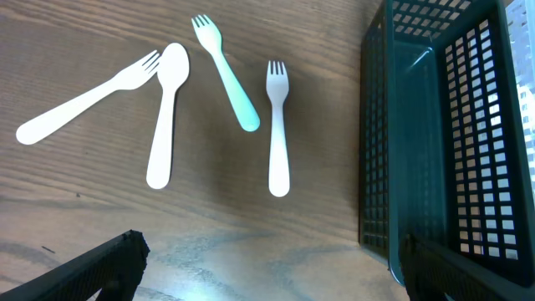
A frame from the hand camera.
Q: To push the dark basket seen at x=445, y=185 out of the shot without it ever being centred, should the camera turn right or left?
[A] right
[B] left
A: [B] left
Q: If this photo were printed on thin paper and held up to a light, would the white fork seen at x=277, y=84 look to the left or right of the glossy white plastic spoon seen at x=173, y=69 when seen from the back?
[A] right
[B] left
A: [B] left
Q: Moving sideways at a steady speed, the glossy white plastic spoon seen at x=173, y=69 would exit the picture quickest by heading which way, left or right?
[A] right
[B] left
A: [B] left
